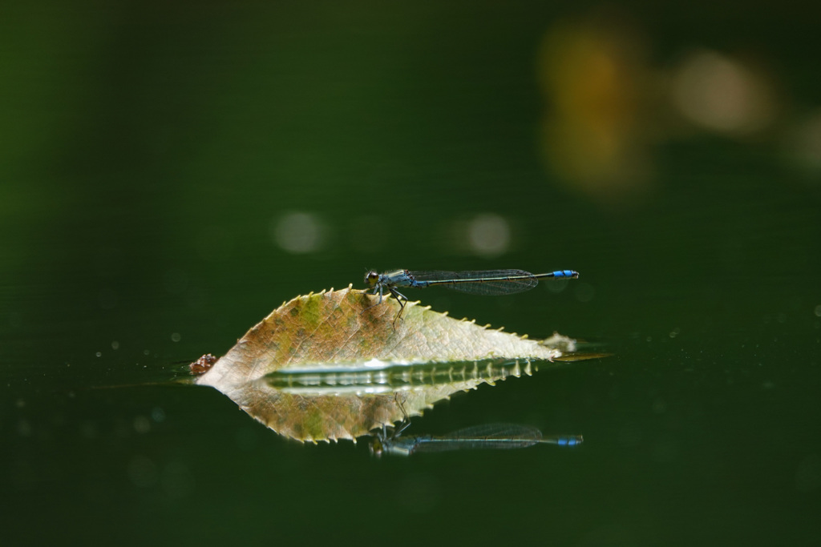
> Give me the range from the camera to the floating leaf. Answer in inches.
Approximately 6.4 inches
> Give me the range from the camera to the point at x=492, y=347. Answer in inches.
Approximately 6.5 inches
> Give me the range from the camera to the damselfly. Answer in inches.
Approximately 8.0 inches
